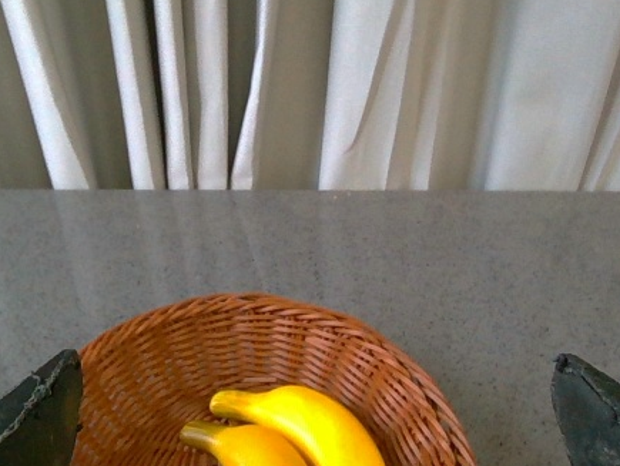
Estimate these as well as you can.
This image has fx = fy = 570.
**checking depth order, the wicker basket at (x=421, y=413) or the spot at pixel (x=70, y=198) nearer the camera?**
The wicker basket at (x=421, y=413).

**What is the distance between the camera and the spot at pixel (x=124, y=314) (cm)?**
46 cm.

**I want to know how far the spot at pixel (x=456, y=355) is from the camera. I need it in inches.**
17 in.

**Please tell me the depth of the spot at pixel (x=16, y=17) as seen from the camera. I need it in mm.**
519 mm.

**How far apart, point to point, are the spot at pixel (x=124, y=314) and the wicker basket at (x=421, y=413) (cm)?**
26 cm.

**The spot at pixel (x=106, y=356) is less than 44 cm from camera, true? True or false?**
True.

